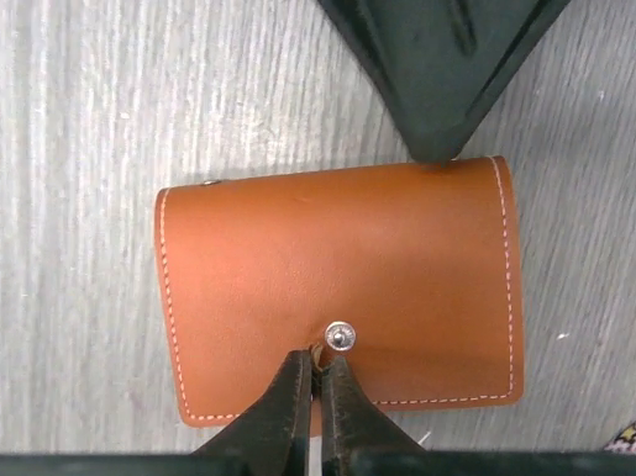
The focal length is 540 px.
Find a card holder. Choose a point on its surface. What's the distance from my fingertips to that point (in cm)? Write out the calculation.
Where the fingertips would meet: at (314, 367), depth ≈ 14.9 cm
Card holder: at (340, 265), depth ≈ 15.2 cm
Forward = object depth - fingertip depth = 15.2 - 14.9 = 0.3 cm
Right of the fingertips ≈ 0.7 cm
Down from the fingertips ≈ -2.8 cm
Straight-line distance = √(forward² + right² + down²) = √(0.3² + 0.7² + (-2.8)²) = 2.9 cm
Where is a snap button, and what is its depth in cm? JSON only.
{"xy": [340, 334], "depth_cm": 15.3}
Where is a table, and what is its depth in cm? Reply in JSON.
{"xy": [56, 148], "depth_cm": 17.6}
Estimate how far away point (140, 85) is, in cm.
16.9
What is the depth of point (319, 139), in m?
0.170
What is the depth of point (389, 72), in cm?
12.5
